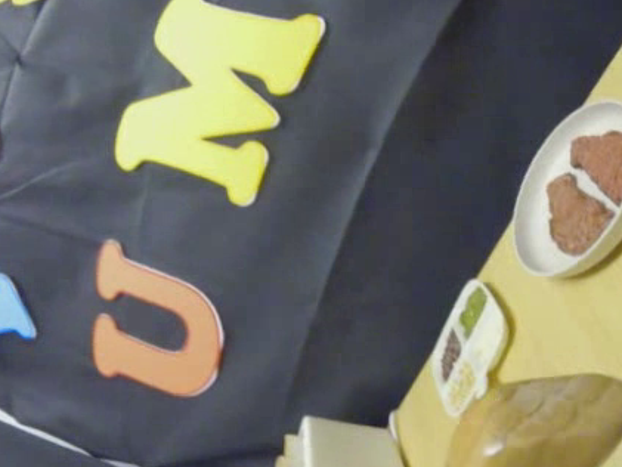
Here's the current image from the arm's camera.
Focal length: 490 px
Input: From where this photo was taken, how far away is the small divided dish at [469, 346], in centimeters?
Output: The camera is 54.5 centimeters from the small divided dish at [469, 346].
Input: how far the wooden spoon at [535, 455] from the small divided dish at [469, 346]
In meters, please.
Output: approx 0.514 meters
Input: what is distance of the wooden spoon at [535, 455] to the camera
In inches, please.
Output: Roughly 2.7 inches.
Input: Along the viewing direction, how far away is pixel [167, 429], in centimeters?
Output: Close to 97.1 centimeters.
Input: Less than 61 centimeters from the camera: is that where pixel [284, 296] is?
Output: No
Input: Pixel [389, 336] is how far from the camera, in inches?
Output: The camera is 32.5 inches from pixel [389, 336].
